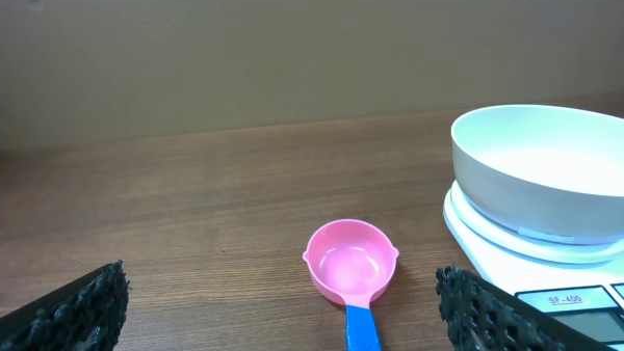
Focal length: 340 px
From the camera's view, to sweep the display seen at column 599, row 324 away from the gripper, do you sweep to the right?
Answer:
Yes
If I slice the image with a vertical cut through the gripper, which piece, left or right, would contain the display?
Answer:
Right
